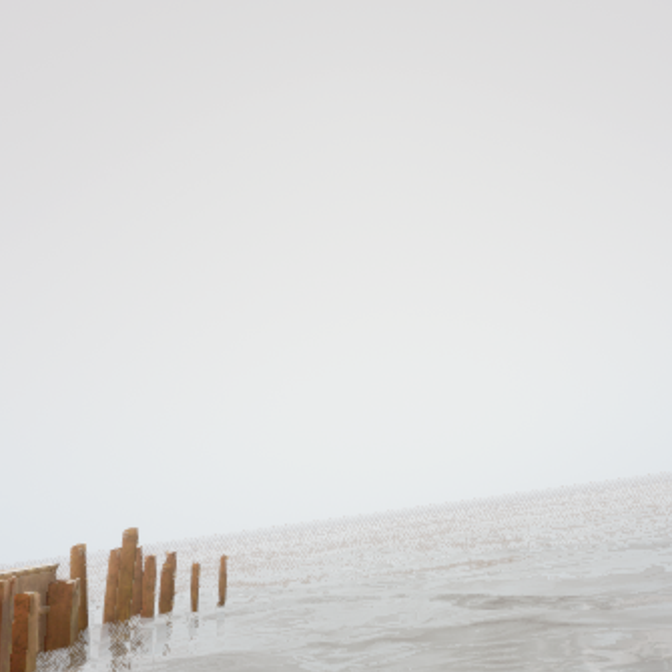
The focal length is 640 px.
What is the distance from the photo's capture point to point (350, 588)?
24522 mm

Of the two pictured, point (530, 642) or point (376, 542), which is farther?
point (376, 542)

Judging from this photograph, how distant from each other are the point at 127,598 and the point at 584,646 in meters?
8.80

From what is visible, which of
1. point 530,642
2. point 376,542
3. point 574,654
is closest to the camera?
point 574,654

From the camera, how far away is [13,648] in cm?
1086

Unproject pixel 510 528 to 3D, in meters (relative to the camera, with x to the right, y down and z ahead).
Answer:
(13.60, 14.68, 47.77)

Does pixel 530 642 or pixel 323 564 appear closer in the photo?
pixel 530 642

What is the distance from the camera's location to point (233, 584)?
1372 inches

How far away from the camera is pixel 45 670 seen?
1233cm

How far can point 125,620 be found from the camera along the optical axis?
1375cm

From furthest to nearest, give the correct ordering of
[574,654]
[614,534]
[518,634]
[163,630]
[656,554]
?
[614,534]
[656,554]
[163,630]
[518,634]
[574,654]

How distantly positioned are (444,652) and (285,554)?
1977 inches

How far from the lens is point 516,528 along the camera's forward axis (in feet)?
153

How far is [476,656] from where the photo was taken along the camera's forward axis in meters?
11.0

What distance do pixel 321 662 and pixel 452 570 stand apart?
1362 centimetres

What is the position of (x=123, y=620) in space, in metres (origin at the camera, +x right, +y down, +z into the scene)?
(-3.91, 5.53, 13.73)

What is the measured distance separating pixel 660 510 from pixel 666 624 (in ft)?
120

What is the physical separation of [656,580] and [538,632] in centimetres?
539

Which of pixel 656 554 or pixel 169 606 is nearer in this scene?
pixel 169 606

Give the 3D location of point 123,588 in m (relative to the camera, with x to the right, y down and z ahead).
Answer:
(-3.96, 4.96, 13.84)

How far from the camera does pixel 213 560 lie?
230 ft

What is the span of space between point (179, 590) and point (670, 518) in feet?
88.5

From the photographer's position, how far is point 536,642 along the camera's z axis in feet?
36.7
